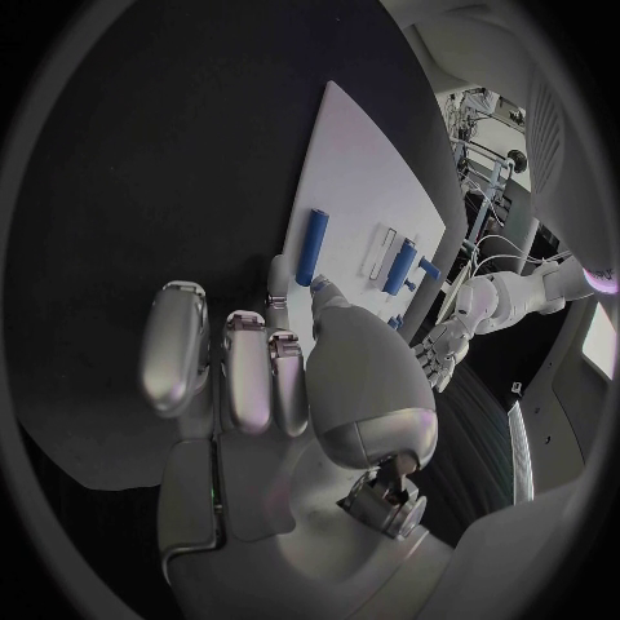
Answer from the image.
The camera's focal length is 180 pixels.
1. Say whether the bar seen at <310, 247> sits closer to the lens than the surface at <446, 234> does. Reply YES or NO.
YES
